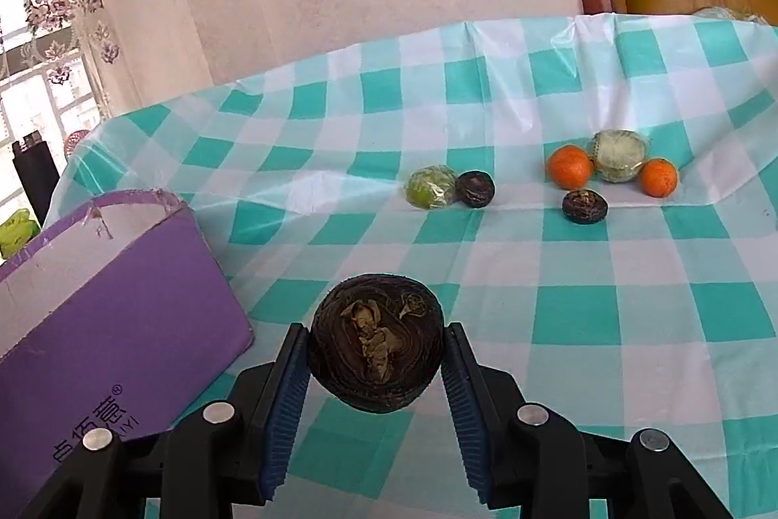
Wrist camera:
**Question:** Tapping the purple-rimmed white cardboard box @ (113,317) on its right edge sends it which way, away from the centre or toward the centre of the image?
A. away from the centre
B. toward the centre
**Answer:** A

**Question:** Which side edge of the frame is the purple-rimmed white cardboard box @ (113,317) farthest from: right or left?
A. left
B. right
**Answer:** B

